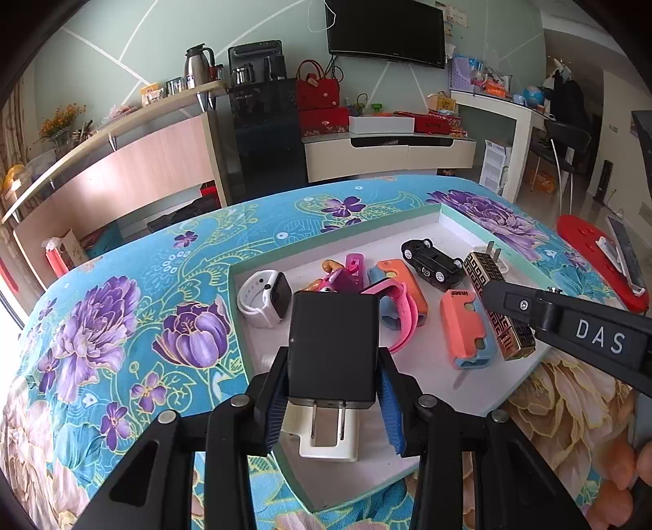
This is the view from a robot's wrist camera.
How far into the scene is the black square plug charger @ column 333, row 328, counting from the camera? Use mm. Just the number.
Answer: 107
I want to know how far the black square plug charger @ column 333, row 328 is from the floral blanket @ column 132, row 337. Use mm. Just the number.
Answer: 245
In the real world, how wide is the black square plug charger @ column 333, row 328? Use mm. Just the number.
Answer: 37
